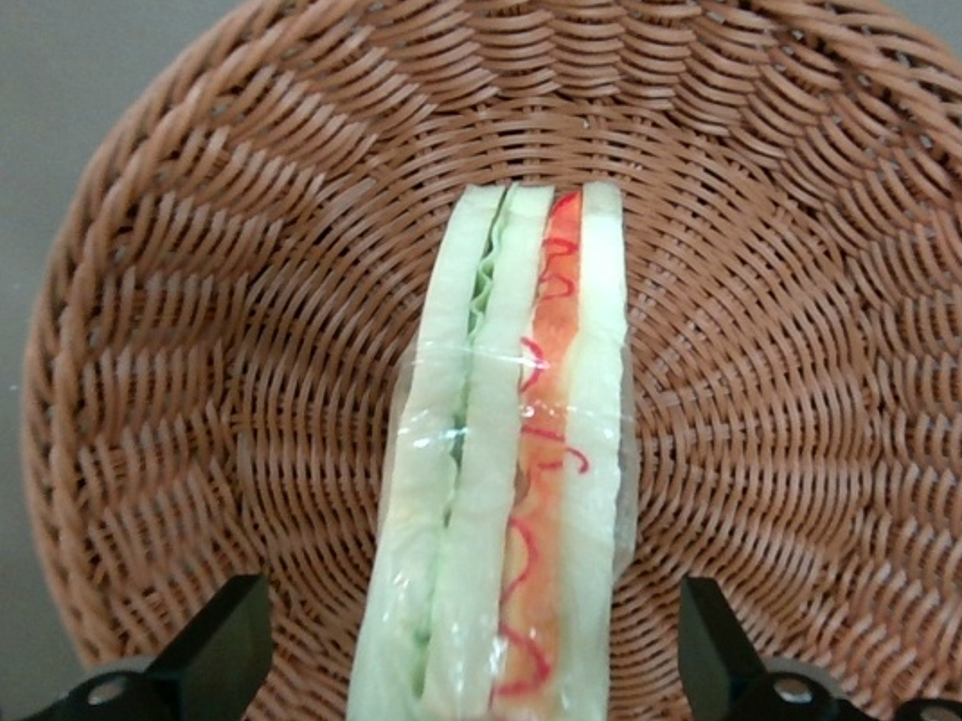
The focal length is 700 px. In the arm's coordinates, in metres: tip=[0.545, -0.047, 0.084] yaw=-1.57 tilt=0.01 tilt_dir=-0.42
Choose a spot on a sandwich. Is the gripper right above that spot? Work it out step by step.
Sandwich: pixel (506, 500)
Spot straight below the gripper: (480, 588)
Error right in the picture ≈ 0.007 m
Error up in the picture ≈ 0.028 m
Picture right, in the arm's axes = (cos(yaw), sin(yaw)) = (cos(-1.57), sin(-1.57)) = (0.001, -1.000)
Picture up, in the arm's axes = (-sin(yaw), cos(yaw)) = (1.000, 0.001)
Move = error right * picture right + error up * picture up = 0.007 * (0.001, -1.000) + 0.028 * (1.000, 0.001) = (0.028, -0.007) m
Target = tip + move = (0.545, -0.047) + (0.028, -0.007) = (0.573, -0.054) m
Distance to move = sqrt(0.028^2 + (-0.007)^2) = 0.029 m
Lined up (within 0.02 m)? 0.029 >= 0.02, so no
